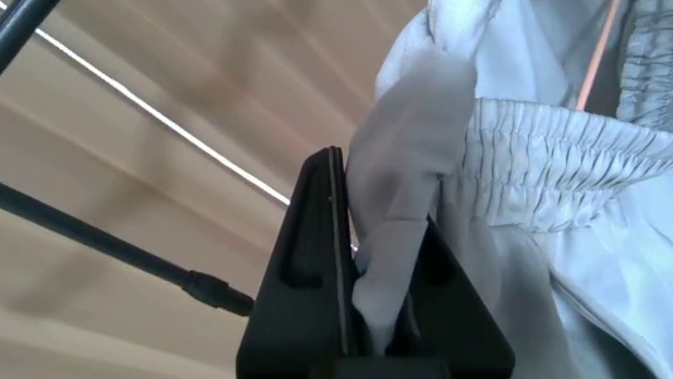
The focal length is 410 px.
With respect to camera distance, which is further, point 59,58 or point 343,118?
point 343,118

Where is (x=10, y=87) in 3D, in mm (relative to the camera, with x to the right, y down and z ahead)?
(-399, -125, 472)

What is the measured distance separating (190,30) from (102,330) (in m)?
0.531

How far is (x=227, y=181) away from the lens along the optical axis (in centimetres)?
68.8

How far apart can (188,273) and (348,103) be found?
43.5cm

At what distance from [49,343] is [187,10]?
0.574m

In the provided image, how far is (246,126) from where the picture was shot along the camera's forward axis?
2.186 ft

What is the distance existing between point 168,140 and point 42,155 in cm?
16.5

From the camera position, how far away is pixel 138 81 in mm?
551

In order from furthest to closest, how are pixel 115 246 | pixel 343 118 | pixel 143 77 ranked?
1. pixel 343 118
2. pixel 143 77
3. pixel 115 246

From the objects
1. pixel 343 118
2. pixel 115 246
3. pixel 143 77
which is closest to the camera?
pixel 115 246

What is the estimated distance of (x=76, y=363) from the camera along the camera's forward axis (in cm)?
68.4

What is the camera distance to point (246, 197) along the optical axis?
72.2cm

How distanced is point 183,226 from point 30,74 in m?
0.318

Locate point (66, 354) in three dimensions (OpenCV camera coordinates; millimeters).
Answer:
(-457, 279, 666)

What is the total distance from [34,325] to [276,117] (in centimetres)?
51.1

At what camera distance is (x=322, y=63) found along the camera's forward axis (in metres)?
0.688

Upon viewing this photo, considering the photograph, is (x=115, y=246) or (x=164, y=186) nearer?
(x=115, y=246)

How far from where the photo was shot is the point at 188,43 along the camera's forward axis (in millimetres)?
564

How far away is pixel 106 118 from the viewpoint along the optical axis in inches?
21.45

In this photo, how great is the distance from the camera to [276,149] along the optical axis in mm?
716

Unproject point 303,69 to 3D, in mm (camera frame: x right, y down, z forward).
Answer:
(-57, -202, 675)
